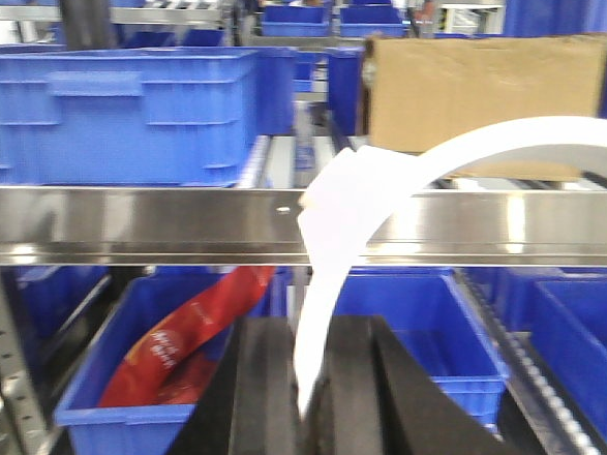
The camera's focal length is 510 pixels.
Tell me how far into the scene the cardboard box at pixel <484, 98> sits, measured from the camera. 702 mm.
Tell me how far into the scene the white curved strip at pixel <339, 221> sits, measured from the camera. 114 mm.
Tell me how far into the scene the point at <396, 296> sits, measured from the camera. 1968 mm.
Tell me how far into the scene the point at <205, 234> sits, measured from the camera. 621 mm.
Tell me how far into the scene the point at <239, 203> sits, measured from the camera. 608 mm.
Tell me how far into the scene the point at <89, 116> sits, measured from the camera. 630 mm.
